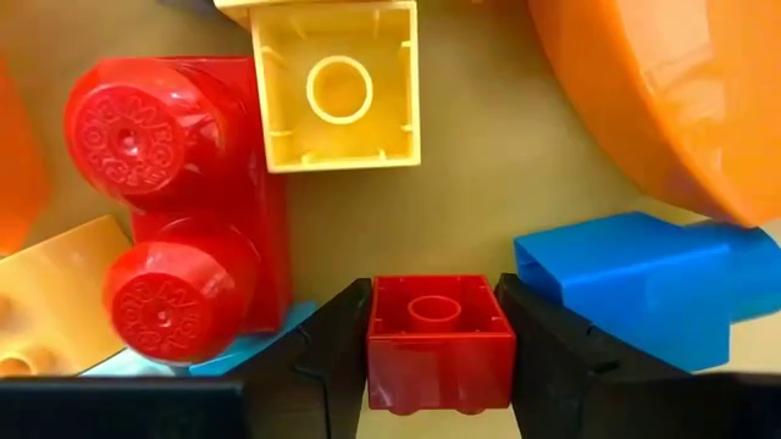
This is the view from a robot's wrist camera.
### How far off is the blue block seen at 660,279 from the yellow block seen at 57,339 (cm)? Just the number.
13.6

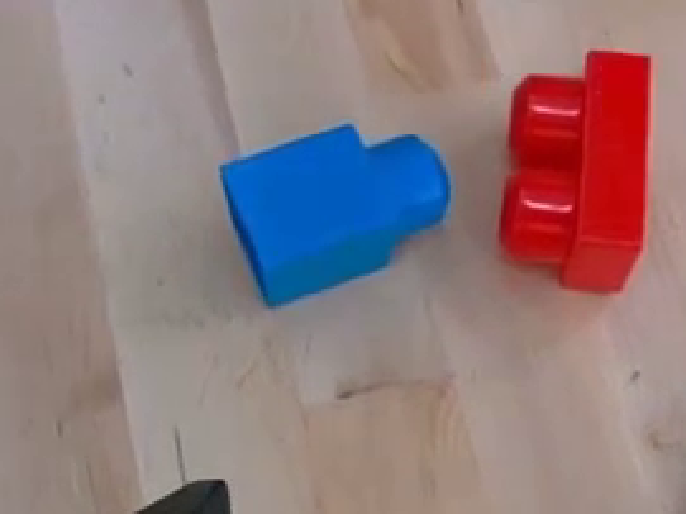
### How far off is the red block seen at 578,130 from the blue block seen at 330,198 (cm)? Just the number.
7.6

